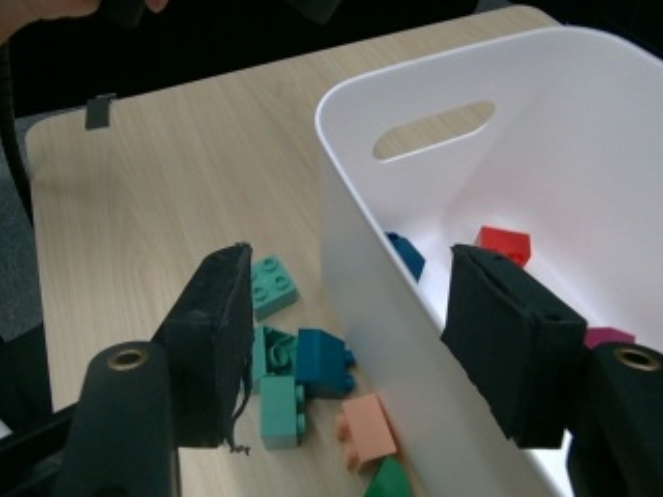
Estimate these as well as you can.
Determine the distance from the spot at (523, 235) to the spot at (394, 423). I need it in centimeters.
about 15.2 centimeters
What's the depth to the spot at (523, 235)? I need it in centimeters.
about 30.3 centimeters
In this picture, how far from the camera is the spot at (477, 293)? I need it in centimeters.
about 8.7 centimeters
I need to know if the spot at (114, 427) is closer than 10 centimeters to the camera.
yes
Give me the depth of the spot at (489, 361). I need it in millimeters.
about 83 millimeters
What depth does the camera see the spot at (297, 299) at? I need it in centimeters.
about 31.1 centimeters
